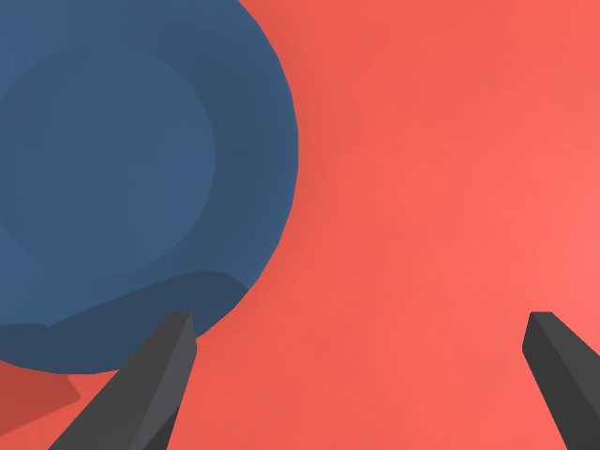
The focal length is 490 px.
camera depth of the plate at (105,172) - 27 cm
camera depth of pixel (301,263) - 27 cm
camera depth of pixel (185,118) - 27 cm
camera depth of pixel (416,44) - 26 cm
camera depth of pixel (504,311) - 25 cm
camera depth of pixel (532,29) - 26 cm
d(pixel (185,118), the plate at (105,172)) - 5 cm
